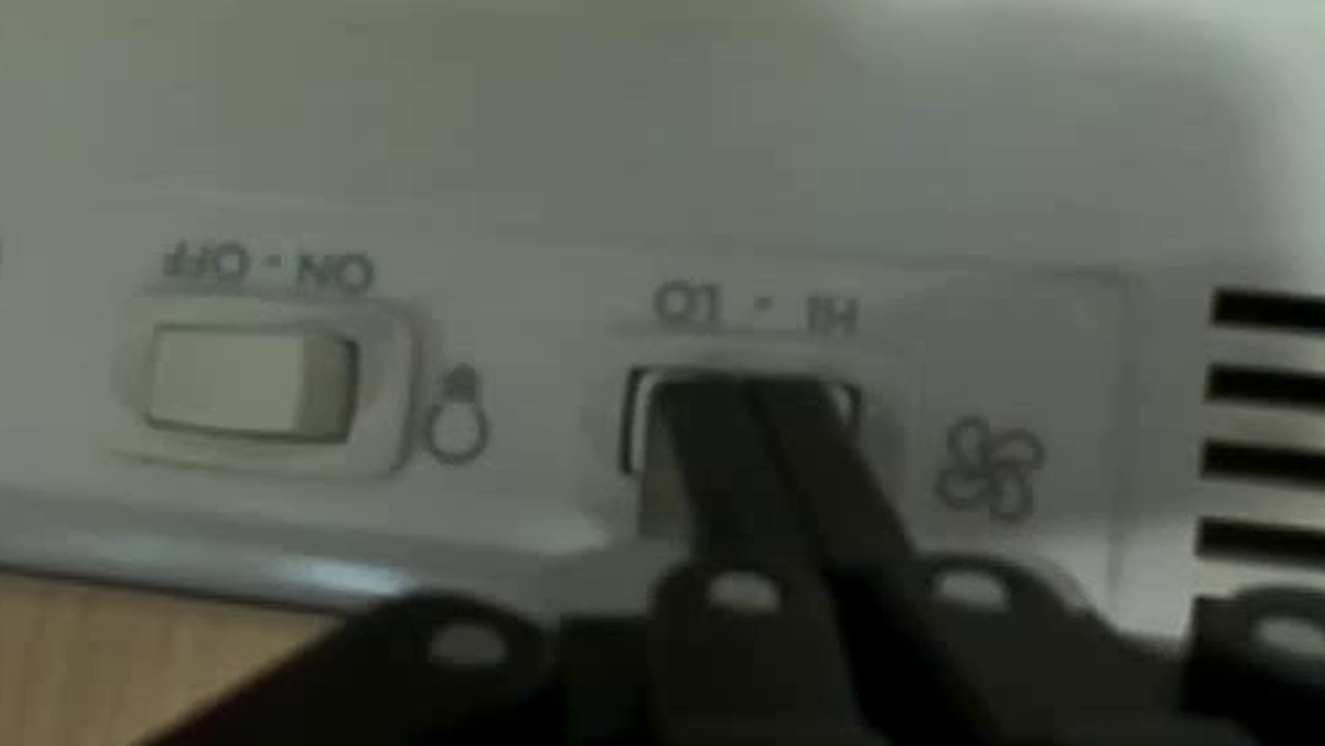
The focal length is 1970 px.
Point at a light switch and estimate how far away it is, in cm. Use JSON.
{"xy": [250, 382], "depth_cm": 18.7}
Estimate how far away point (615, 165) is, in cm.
18.4
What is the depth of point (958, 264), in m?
0.17
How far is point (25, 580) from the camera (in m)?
0.18
